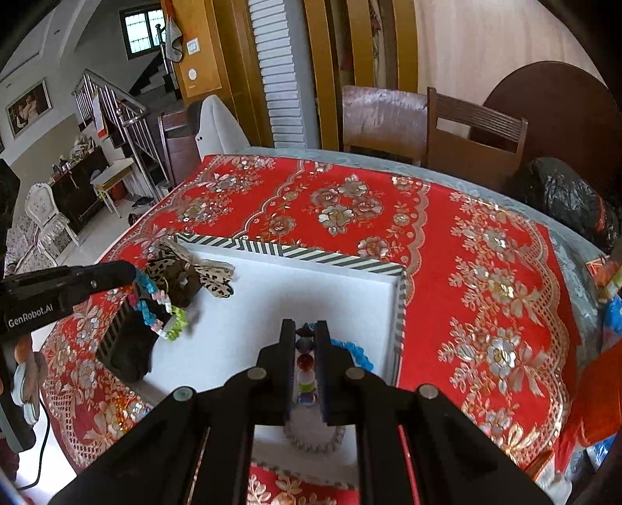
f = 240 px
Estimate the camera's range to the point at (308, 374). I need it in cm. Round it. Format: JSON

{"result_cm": 13}

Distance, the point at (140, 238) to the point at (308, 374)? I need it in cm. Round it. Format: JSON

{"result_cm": 45}

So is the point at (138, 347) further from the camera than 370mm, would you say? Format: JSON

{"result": false}

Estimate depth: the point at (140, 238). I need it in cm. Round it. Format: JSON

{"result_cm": 41}

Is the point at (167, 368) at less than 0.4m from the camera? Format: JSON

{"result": true}

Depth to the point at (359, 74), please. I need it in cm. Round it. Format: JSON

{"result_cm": 68}

